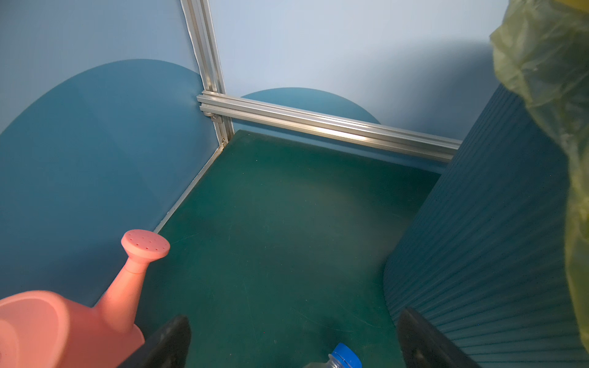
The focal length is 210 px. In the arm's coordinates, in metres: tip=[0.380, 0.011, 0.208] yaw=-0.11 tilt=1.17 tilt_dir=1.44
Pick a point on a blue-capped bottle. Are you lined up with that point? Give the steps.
Blue-capped bottle: pixel (342, 357)
Where the gripper would land if lowered vertically: (281, 366)
Gap right in the image ≈ 0.063 m
Gap up in the image ≈ 0.004 m
Image right, in the arm's axes = (cos(yaw), sin(yaw)) = (cos(-0.11), sin(-0.11)) = (0.994, -0.110)
Image up, in the arm's axes = (-sin(yaw), cos(yaw)) = (0.110, 0.994)
Move = gap right * image right + gap up * image up = 0.063 * (0.994, -0.110) + 0.004 * (0.110, 0.994) = (0.063, -0.003) m
Target = tip + move = (0.380, 0.011) + (0.063, -0.003) = (0.443, 0.008) m
Distance to move = sqrt(0.063^2 + (-0.003)^2) = 0.063 m
Lined up (within 0.02 m)? 0.063 >= 0.02, so no
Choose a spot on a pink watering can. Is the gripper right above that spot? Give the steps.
Pink watering can: pixel (54, 332)
Where the gripper would land if lowered vertically: (281, 366)
Gap right in the image ≈ -0.173 m
Gap up in the image ≈ 0.011 m
Image right, in the arm's axes = (cos(yaw), sin(yaw)) = (cos(-0.11), sin(-0.11)) = (0.994, -0.110)
Image up, in the arm's axes = (-sin(yaw), cos(yaw)) = (0.110, 0.994)
Move = gap right * image right + gap up * image up = -0.173 * (0.994, -0.110) + 0.011 * (0.110, 0.994) = (-0.171, 0.030) m
Target = tip + move = (0.380, 0.011) + (-0.171, 0.030) = (0.209, 0.041) m
Distance to move = sqrt((-0.171)^2 + 0.030^2) = 0.174 m
Lined up (within 0.02 m)? 0.174 >= 0.02, so no
